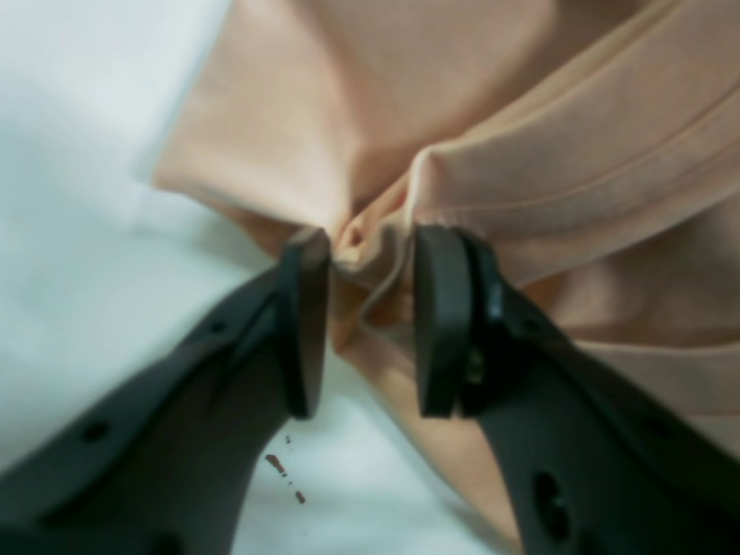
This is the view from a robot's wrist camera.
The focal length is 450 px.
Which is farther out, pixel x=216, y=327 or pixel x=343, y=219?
pixel x=343, y=219
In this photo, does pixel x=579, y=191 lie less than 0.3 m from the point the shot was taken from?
yes
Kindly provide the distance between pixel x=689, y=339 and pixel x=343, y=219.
~0.11 m
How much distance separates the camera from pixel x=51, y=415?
~0.18 m
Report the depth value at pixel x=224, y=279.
~0.16 m
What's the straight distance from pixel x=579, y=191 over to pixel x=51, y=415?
~0.22 m
